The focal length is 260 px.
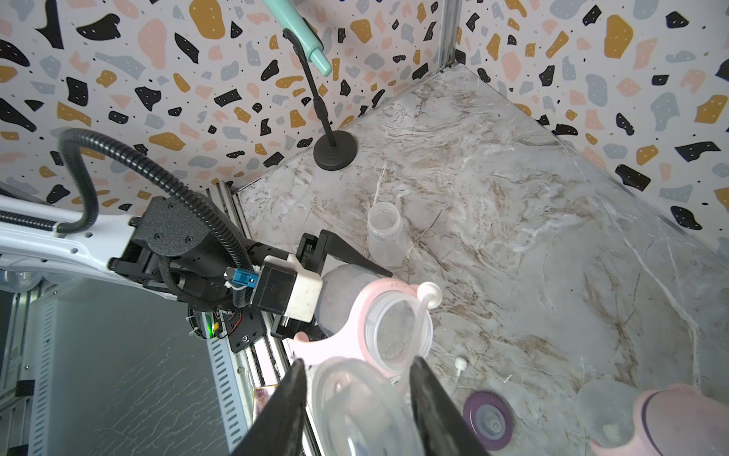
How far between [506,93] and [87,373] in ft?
3.69

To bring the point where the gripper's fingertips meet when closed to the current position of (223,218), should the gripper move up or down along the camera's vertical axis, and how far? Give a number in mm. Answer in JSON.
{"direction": "up", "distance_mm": 56}

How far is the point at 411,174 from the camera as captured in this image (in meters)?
0.60

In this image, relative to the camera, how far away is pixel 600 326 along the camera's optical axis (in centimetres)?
41.2

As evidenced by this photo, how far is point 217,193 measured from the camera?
67.8 centimetres

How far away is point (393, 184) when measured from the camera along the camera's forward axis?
595 millimetres

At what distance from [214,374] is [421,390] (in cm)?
54.3

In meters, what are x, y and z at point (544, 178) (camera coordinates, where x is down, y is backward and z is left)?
(-0.095, -0.536, -0.389)

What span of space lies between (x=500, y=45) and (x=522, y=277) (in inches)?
20.14

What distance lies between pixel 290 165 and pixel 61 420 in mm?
667

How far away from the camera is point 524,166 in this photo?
1.820 feet

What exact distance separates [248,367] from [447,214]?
1.579ft

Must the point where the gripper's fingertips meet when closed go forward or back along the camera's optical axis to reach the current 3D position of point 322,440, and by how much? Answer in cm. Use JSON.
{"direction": "back", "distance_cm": 2.3}

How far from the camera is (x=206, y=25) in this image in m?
0.47

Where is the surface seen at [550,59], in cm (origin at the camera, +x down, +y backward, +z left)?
(-32.2, -52.6, -39.6)

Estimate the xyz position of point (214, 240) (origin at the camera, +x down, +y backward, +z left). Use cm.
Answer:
(1.1, -21.2, 12.0)

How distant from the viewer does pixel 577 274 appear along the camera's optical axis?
44.9 centimetres

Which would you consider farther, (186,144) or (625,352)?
(186,144)

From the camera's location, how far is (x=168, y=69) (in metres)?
0.48

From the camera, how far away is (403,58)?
0.71m

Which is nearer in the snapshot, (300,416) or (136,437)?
(300,416)

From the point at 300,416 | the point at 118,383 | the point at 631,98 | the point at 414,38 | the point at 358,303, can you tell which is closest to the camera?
the point at 300,416

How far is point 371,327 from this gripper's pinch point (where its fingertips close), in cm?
8.2

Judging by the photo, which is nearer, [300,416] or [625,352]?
[300,416]

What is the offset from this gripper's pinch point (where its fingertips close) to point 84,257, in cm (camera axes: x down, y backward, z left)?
(-2.1, -16.2, 27.8)

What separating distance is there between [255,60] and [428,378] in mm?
640

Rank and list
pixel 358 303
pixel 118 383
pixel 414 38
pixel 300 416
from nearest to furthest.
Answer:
pixel 300 416
pixel 358 303
pixel 118 383
pixel 414 38
